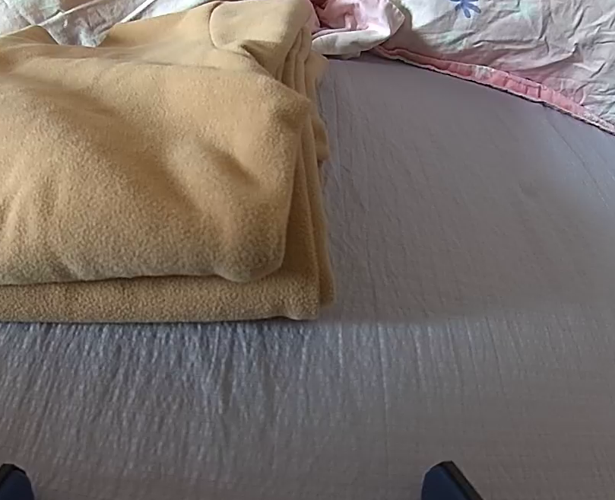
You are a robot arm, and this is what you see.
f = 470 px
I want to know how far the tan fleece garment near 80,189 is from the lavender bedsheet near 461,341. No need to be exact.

13 cm

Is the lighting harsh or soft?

The lighting is soft and fairly dim.

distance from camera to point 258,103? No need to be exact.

14 cm

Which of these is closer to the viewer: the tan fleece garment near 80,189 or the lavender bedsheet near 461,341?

the tan fleece garment

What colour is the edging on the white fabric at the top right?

Pink

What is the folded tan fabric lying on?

A greyish-purple sheet

